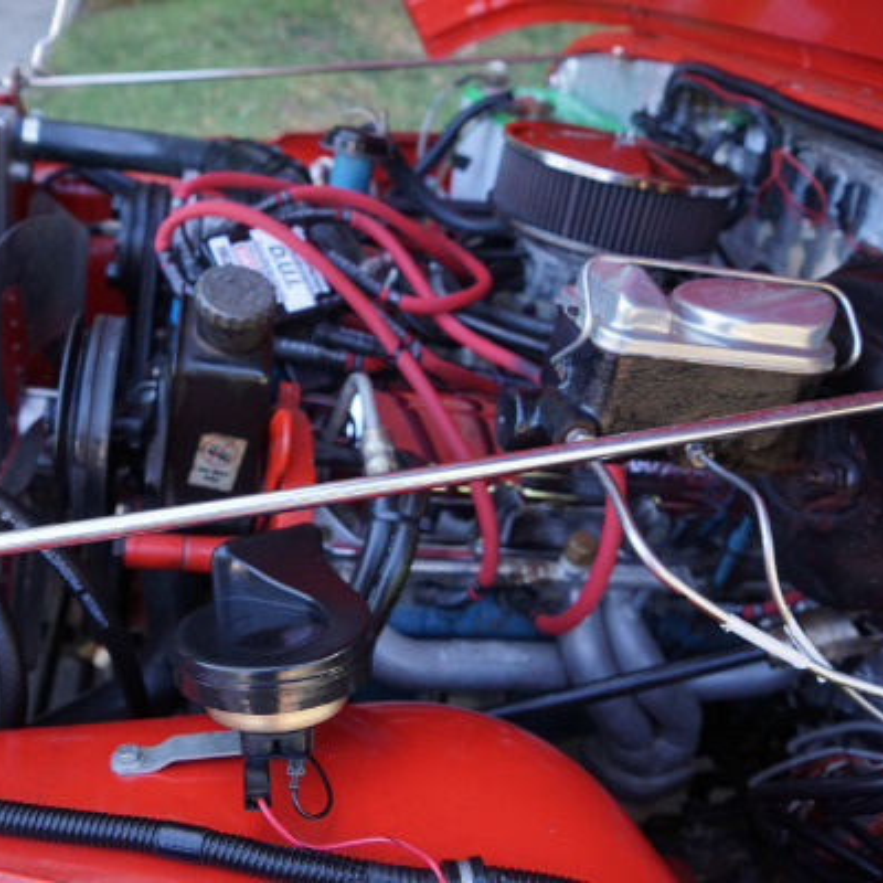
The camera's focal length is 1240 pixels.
Give me the depth of the air filter element. Roughly is fine. Say it as you would aloud.
forty-one inches
the depth at the thin metal rod at <270, 71>? Roughly is fine. Say it as you would aloud.
fifty-five inches
So how far is the brake master cylinder at <672, 354> from the thin metal rod at <270, 71>? Roughly is fine. Say it as you would aloud.
thirty-one inches
What's the range from the camera to the brake master cylinder at <672, 354>? Roughly is fine. Say it as you would aloud.
thirty-one inches
Tell me the distance between the camera and point <850, 73>. Roughly is fine. Say it as you would aloud.
forty-four inches
